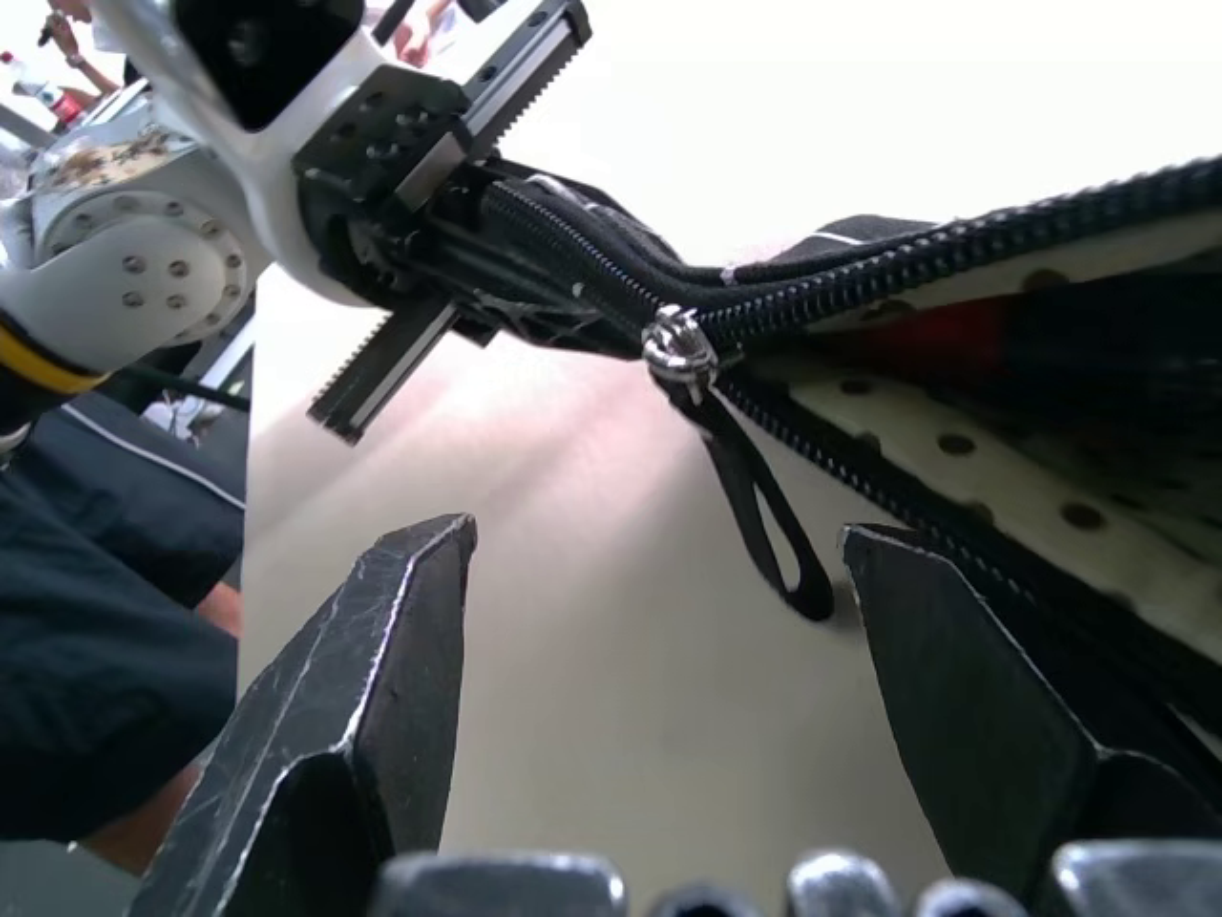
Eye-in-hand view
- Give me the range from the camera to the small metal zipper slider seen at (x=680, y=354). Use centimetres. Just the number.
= 10.0
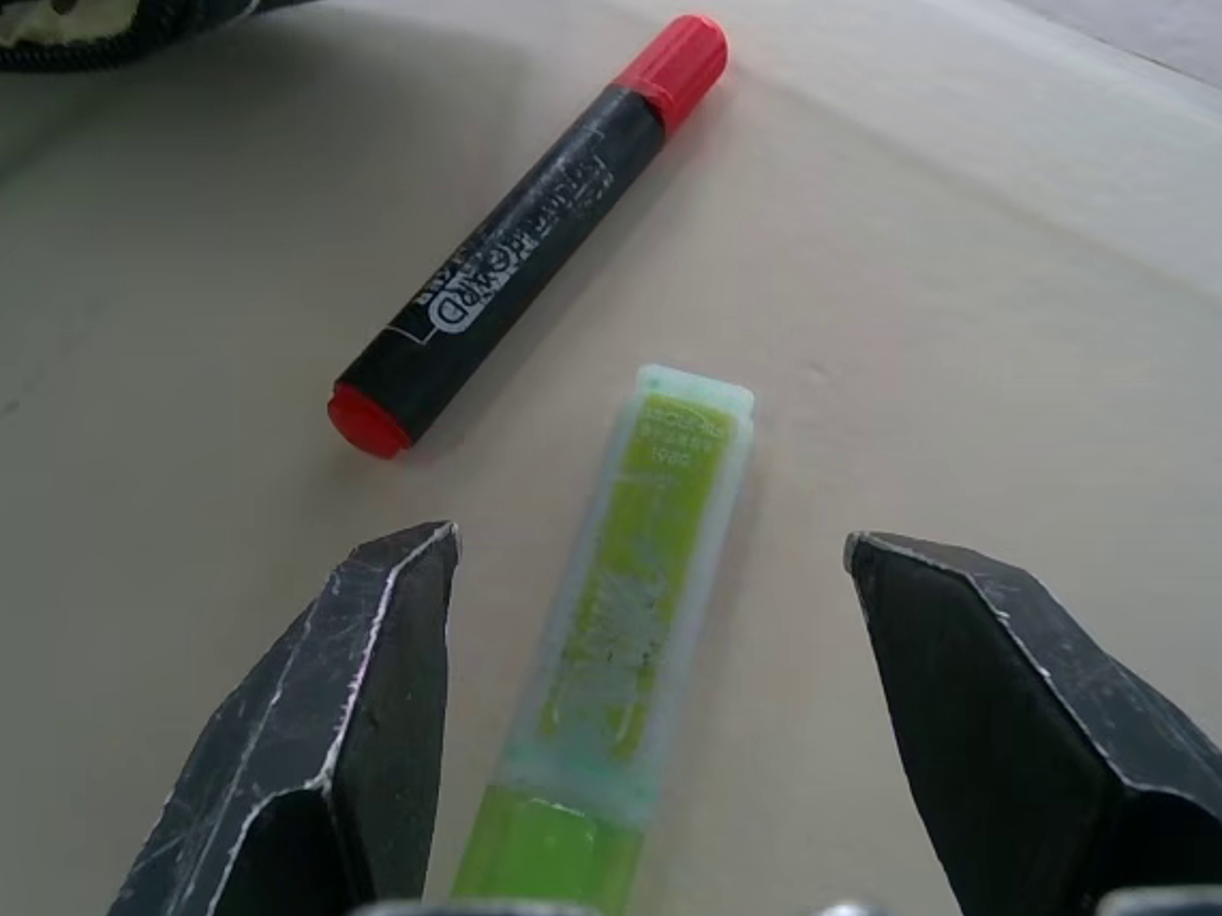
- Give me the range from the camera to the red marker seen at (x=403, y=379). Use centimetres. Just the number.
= 14.9
